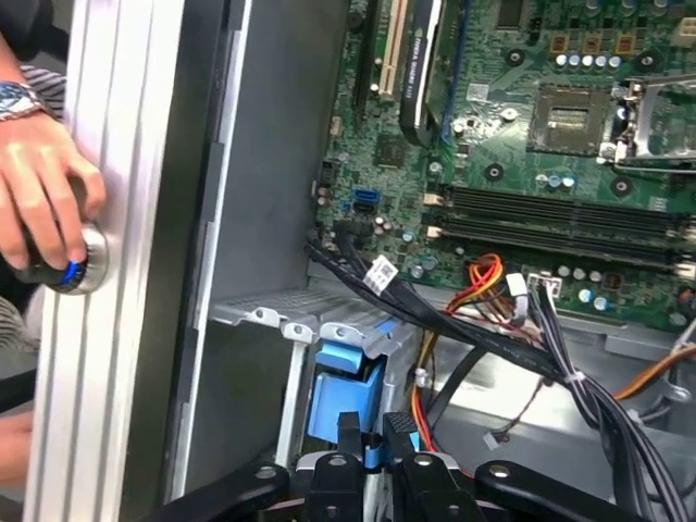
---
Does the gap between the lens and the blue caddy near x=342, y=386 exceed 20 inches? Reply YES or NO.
NO
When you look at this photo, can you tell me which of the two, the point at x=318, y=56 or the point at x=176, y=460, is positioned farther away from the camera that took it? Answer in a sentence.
Seen from the camera, of the point at x=318, y=56 and the point at x=176, y=460 the further one is the point at x=318, y=56.
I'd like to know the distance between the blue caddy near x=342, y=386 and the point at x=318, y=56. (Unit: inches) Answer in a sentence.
Measured point to point, the blue caddy near x=342, y=386 and the point at x=318, y=56 are 8.6 inches apart.
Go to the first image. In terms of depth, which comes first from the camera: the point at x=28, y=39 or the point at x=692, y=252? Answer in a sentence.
Comparing how far the point at x=28, y=39 and the point at x=692, y=252 are from the camera, the nearer is the point at x=692, y=252.
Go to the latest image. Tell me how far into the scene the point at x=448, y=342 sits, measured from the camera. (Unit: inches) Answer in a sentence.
The photo places the point at x=448, y=342 at a depth of 12.1 inches.
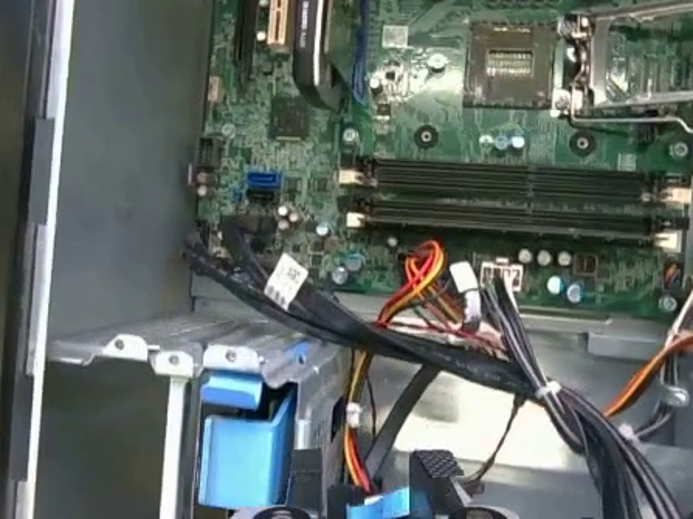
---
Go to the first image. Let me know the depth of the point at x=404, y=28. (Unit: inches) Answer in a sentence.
The point at x=404, y=28 appears at a camera distance of 11.3 inches.
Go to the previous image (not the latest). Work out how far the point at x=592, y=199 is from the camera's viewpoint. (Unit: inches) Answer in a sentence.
The point at x=592, y=199 has a depth from the camera of 10.4 inches.
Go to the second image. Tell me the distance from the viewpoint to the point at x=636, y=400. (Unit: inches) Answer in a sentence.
The point at x=636, y=400 appears at a camera distance of 11.1 inches.
